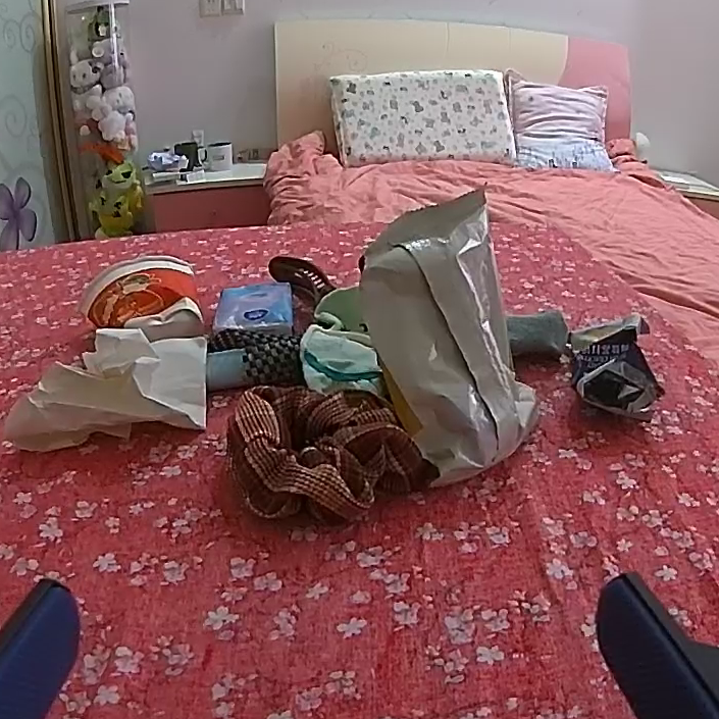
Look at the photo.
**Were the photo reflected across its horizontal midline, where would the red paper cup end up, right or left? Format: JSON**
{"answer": "left"}

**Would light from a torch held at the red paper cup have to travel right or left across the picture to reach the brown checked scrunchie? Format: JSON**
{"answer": "right"}

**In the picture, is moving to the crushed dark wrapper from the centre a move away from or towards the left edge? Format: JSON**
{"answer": "away from"}

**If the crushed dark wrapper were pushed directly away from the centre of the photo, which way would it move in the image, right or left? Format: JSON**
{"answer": "right"}

